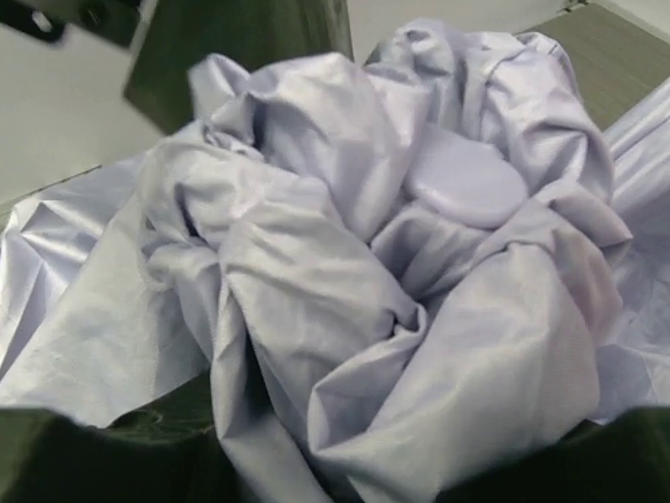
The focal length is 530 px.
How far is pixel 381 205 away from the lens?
0.087 meters

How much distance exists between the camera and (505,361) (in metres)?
0.062

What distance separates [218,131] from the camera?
8.9 centimetres

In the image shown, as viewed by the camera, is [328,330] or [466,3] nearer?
[328,330]

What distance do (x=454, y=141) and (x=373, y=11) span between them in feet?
2.108

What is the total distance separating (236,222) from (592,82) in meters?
0.650

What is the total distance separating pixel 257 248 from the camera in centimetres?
7.8

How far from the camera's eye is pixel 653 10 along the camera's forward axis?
2.218ft

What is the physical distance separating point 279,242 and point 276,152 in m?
0.020

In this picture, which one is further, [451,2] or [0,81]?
[451,2]

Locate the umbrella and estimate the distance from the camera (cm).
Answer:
[385,291], 7.8 cm

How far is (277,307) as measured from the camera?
3.00 inches

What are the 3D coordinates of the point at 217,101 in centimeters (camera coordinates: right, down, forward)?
(-2.0, -2.6, 9.4)

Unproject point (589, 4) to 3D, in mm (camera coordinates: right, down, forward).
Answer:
(366, -355, 733)

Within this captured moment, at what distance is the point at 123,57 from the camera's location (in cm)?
62.2

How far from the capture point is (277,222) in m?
0.078

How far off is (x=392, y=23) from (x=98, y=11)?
2.079 ft
